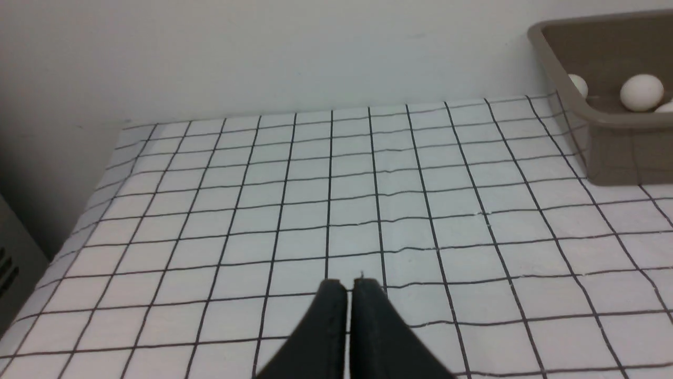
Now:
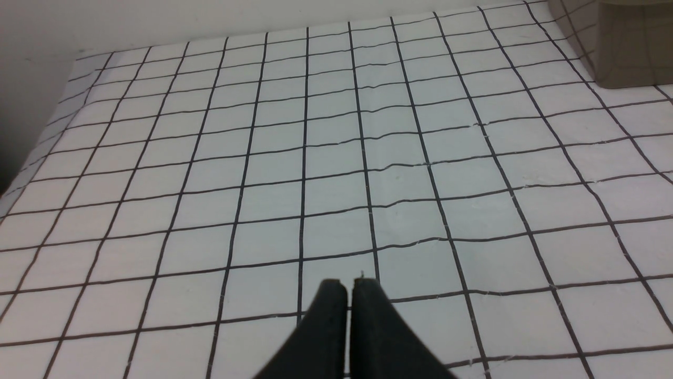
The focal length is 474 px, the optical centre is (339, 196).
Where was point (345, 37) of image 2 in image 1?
[365, 122]
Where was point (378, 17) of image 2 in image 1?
[395, 104]
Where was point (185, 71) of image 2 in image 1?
[223, 147]
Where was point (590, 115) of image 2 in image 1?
[581, 211]
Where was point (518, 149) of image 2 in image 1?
[516, 240]
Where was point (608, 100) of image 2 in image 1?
[597, 197]
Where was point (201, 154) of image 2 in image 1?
[236, 228]
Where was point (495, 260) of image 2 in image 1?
[493, 344]
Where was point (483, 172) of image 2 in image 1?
[486, 260]
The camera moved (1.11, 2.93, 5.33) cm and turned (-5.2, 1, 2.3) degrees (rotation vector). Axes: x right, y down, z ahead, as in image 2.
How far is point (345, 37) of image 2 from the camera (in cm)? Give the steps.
Same point in image 1: (365, 122)
Lens distortion: small
Corrected for the turn = (365, 122) rotated by (5.2, -1, -2.3) degrees = (353, 76)
Shift in y = 76 - 37 = 39 px
Pixels from centre = 76 - 196 = -120 px
Depth = (focal length * move down - pixels from centre * move ahead) / shift = (474 * 2.93 - (-120) * 5.33) / 39 = (1388.82 - (-639.6)) / 39 = 2028.42 / 39 = 52.0 cm
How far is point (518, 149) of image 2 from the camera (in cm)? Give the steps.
Same point in image 1: (516, 240)
Lens distortion: small
Corrected for the turn = (516, 240) rotated by (5.2, -1, -2.3) degrees = (507, 190)
Shift in y = 190 - 149 = 41 px
Pixels from centre = 190 - 196 = -6 px
Depth = (focal length * move down - pixels from centre * move ahead) / shift = (474 * 2.93 - (-6) * 5.33) / 41 = (1388.82 - (-31.98)) / 41 = 1420.8 / 41 = 34.7 cm
